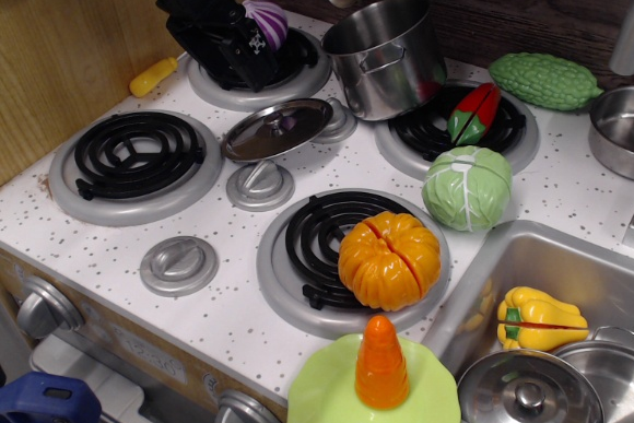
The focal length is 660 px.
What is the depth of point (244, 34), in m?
0.441
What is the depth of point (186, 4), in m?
0.441
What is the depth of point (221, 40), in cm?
47.1
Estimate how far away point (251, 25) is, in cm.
45.0
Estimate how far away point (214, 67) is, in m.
0.520
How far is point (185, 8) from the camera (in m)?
0.444
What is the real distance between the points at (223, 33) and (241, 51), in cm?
2.4
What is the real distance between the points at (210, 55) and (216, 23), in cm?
7.6
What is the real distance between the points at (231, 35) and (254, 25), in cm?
1.7
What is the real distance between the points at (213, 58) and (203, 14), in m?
0.067
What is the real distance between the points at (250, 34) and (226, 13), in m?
0.020
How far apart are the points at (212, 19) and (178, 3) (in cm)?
2.6
